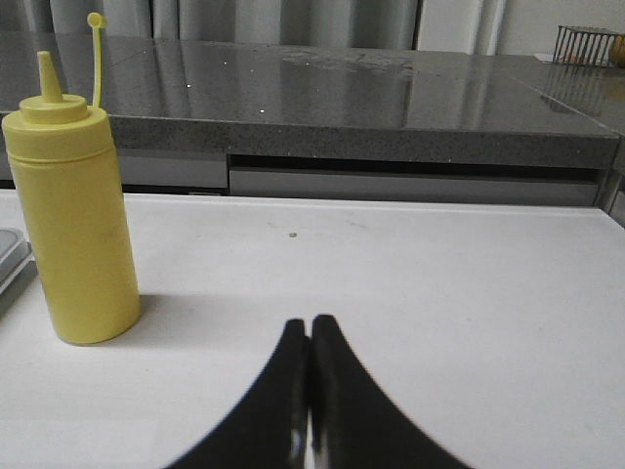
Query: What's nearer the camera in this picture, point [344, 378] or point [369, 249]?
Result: point [344, 378]
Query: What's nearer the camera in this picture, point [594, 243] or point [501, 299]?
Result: point [501, 299]
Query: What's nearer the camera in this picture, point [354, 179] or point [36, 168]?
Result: point [36, 168]
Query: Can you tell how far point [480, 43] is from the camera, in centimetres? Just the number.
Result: 108.5
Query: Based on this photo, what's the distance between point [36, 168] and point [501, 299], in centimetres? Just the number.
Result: 37.1
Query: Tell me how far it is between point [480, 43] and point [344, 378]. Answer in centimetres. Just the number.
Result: 115.2
